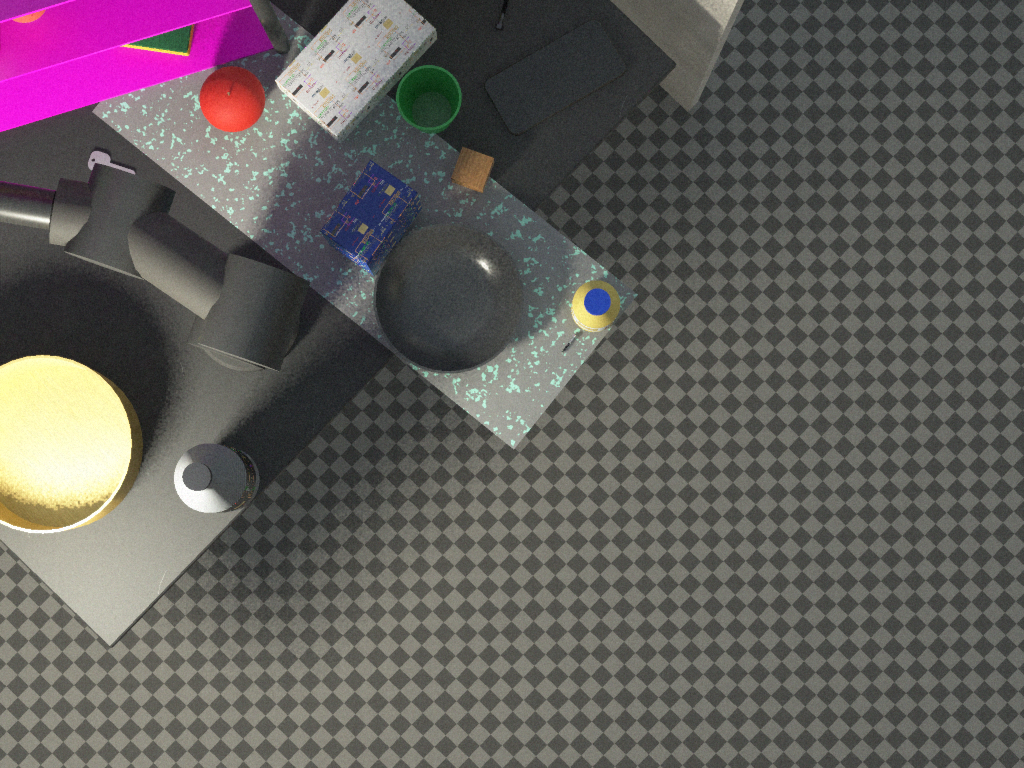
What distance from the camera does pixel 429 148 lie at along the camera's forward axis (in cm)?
313.2

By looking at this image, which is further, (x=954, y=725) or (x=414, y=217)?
(x=954, y=725)

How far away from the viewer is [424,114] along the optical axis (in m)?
3.130

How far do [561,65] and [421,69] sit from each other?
0.619 feet

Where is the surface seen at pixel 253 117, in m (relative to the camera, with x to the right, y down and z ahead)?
(-0.298, -0.307, 3.084)

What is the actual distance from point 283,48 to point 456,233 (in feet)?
0.964

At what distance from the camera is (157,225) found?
2.858m

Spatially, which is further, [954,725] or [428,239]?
[954,725]

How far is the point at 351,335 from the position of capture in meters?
3.123

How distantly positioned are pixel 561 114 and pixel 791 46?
80.8 centimetres

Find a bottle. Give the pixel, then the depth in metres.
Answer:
(595,306), 3.010 metres

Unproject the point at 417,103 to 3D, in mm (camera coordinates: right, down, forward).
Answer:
(-111, -328, 3130)

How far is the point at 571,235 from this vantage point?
383.4 centimetres

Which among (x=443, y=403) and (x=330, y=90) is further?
(x=443, y=403)

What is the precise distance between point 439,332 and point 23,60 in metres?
0.583

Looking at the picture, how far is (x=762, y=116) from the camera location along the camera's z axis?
384.2 centimetres

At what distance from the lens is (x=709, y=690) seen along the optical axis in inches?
149.76

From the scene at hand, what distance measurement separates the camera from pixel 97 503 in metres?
3.110
